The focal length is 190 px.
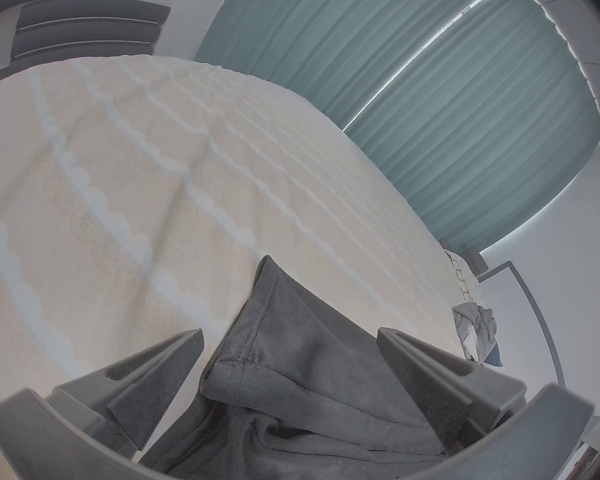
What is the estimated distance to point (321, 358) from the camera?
0.136 meters

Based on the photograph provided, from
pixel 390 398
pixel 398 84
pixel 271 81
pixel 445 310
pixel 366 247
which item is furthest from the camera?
pixel 271 81

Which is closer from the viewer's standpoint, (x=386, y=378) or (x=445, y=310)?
(x=386, y=378)

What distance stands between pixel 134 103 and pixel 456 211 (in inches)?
79.06

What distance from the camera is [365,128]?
51.06 inches

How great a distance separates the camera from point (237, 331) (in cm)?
10.9

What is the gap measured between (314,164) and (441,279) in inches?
27.02

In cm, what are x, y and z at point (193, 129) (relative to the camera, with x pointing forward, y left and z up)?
(20.1, 13.5, 14.4)

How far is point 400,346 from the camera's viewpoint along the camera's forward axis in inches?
2.82

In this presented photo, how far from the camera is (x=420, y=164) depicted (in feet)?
4.277

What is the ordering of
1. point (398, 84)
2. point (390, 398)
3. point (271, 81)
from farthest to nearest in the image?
point (271, 81)
point (398, 84)
point (390, 398)

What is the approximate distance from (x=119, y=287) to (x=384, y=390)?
0.250 m

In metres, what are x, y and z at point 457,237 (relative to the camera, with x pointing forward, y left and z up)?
(1.511, -1.502, 0.023)

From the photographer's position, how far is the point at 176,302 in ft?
0.339

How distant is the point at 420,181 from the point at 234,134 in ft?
5.205

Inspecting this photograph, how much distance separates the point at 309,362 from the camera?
12.7cm

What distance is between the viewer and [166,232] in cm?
12.0

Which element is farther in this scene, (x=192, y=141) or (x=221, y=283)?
(x=192, y=141)

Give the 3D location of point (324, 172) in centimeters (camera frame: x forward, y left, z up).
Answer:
(39.4, -5.4, 14.4)

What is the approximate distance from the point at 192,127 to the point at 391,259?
417 mm

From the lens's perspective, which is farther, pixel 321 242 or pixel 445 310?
pixel 445 310

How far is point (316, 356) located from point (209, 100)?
40.4 cm

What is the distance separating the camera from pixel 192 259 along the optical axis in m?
0.125
